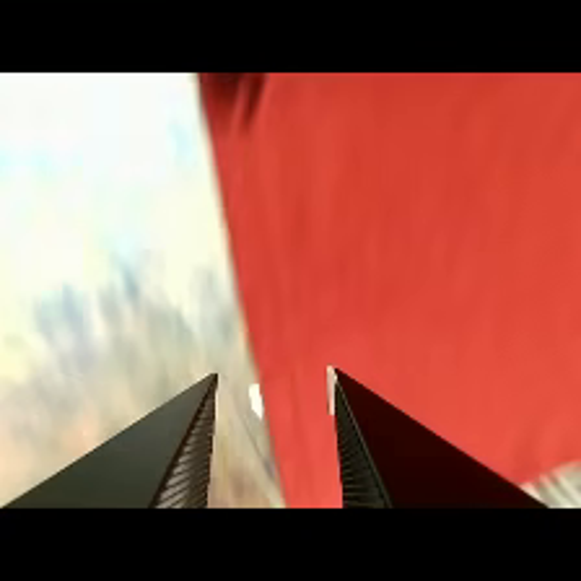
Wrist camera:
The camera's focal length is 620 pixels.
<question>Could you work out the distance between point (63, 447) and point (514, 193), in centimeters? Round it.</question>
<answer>Somewhere around 23 centimeters.</answer>
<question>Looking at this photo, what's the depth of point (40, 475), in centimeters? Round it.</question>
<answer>It's about 28 centimeters away.</answer>
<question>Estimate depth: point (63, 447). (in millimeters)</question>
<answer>275 millimeters.</answer>
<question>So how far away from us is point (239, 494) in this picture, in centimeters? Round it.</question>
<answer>32 centimeters.</answer>
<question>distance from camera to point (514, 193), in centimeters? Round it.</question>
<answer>The depth is 28 centimeters.</answer>
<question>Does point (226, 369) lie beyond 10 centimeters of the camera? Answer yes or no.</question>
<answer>Yes.</answer>
